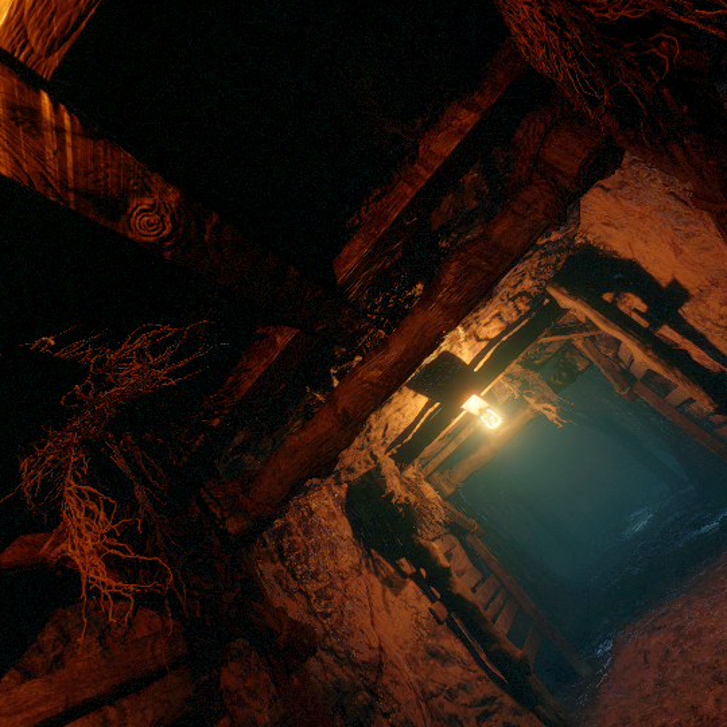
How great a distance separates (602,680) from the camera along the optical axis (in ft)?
21.2

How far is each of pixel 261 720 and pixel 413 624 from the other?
9.53 feet

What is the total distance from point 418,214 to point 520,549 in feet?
39.6

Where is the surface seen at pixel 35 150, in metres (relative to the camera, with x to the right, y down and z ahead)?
(-0.99, -0.64, 1.32)

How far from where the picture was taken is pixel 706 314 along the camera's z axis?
4935mm

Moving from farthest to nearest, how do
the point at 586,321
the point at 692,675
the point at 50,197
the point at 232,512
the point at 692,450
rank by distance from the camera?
the point at 692,450, the point at 586,321, the point at 692,675, the point at 232,512, the point at 50,197

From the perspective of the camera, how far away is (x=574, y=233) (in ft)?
18.9

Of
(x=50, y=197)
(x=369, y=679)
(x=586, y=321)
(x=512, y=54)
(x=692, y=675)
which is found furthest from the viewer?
(x=586, y=321)

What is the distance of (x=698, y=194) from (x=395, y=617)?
17.5 feet

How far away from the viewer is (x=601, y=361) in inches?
290

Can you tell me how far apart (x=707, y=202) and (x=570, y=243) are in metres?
3.78

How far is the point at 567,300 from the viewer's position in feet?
20.0

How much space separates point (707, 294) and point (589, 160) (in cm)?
324

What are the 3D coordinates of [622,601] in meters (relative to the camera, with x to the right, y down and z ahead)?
(5.53, 5.09, 9.05)

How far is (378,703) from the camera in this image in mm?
3946

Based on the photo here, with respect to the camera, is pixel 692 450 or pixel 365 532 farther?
pixel 692 450

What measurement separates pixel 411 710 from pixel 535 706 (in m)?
2.11

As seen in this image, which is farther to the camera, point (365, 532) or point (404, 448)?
point (404, 448)

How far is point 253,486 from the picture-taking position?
3.51m

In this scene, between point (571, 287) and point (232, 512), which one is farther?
point (571, 287)

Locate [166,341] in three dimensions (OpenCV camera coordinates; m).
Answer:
(-1.23, -0.13, 2.67)

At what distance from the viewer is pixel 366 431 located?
5.86 meters

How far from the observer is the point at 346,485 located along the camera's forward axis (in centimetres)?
666
